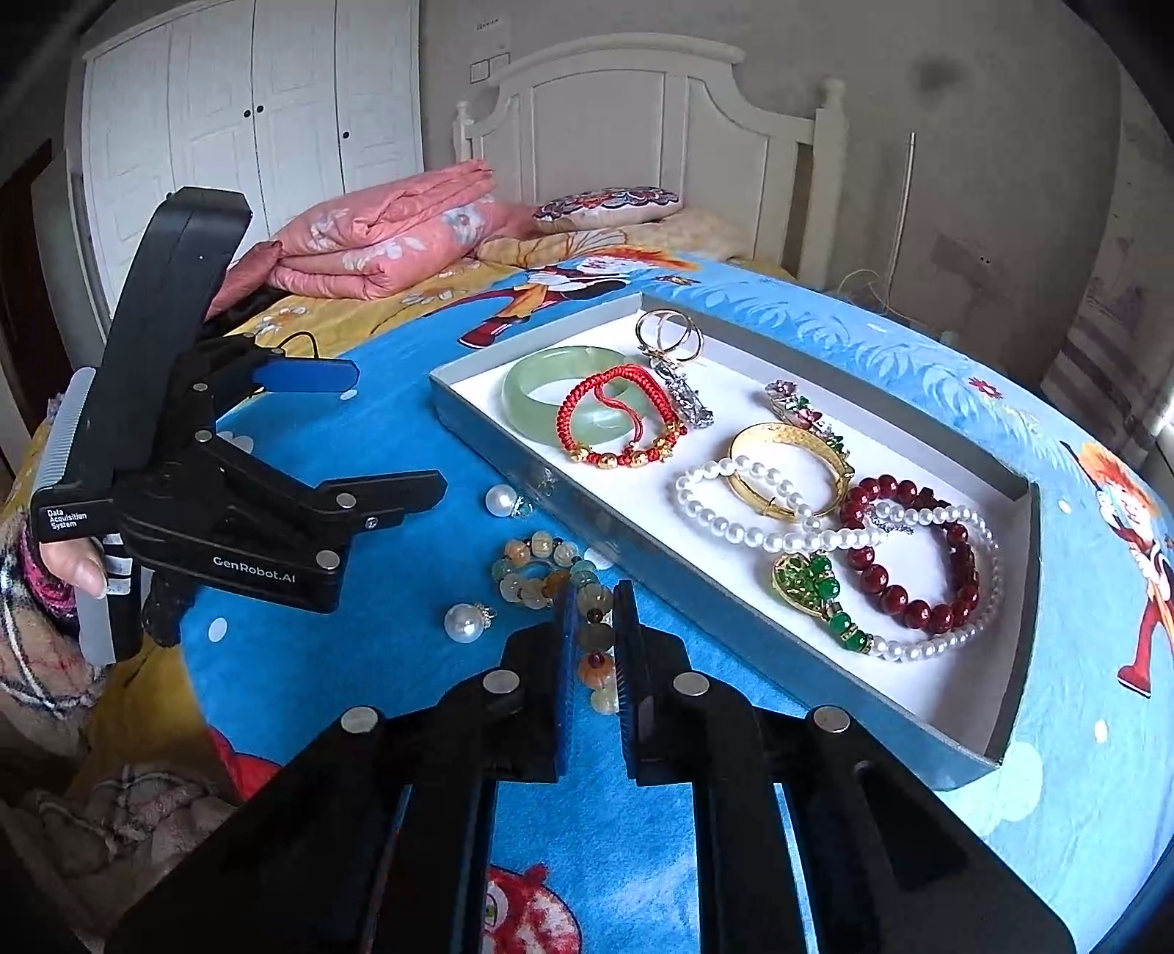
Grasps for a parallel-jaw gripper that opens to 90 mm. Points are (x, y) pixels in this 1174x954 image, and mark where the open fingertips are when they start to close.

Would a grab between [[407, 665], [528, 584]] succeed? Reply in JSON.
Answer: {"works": false, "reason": "slips"}

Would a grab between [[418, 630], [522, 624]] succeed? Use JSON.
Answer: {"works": true}

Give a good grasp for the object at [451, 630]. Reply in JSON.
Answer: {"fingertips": [[464, 589], [478, 671]]}

